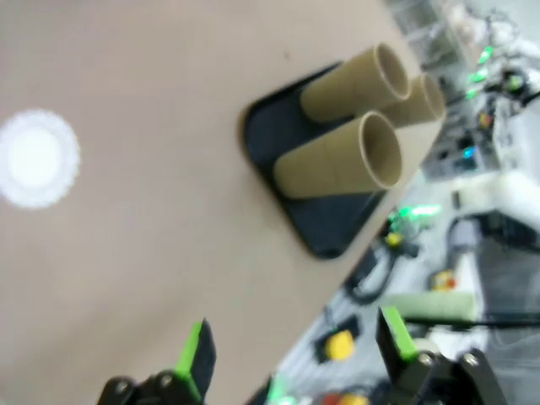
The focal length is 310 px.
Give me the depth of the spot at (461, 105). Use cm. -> 180.6 cm
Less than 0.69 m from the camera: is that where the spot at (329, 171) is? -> yep
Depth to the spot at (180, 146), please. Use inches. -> 13.5 in
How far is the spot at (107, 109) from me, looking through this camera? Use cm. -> 29.2 cm
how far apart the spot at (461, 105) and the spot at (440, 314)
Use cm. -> 181.2 cm
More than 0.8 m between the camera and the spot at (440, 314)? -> nope
